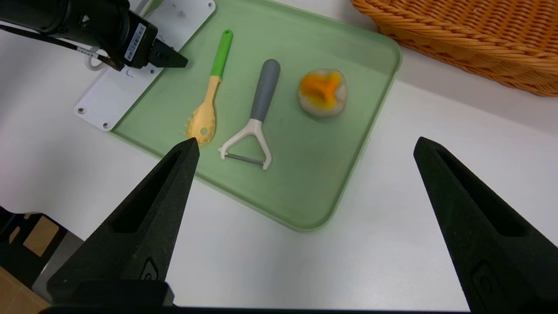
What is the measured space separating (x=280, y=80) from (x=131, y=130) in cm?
22.1

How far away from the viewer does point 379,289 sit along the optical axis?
11.91 inches

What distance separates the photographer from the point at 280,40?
15.58 inches

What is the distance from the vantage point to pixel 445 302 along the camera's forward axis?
29.0 centimetres

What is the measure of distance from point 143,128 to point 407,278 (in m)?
0.384

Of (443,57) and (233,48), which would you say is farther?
(233,48)

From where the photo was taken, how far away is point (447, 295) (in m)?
0.291

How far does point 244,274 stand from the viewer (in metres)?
0.329

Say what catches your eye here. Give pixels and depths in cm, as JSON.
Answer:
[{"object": "tray", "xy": [304, 182], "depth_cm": 34.2}]

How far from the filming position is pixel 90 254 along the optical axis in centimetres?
6.9

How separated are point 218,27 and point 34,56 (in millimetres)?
323

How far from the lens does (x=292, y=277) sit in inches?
12.59

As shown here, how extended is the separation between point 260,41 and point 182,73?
122 mm

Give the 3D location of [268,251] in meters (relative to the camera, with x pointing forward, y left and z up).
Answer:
(0.330, 0.015, -0.109)

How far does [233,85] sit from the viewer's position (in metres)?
0.390

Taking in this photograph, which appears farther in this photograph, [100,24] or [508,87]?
[508,87]

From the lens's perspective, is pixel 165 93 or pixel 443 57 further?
pixel 165 93

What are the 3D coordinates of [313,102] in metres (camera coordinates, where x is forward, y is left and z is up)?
(0.332, -0.037, 0.066)
